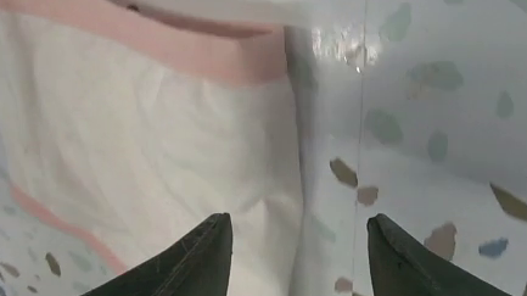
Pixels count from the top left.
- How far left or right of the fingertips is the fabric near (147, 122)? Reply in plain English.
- Something like 2.4 inches left.
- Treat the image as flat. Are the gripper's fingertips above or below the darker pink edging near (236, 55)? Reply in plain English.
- In the image, the gripper's fingertips are below the darker pink edging near (236, 55).
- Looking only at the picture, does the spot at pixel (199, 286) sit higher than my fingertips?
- No.
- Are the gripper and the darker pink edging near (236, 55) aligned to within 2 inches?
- yes
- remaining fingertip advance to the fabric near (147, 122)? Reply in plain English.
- About 2.2 inches along the axis.
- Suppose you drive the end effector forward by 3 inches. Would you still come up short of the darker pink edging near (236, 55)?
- no
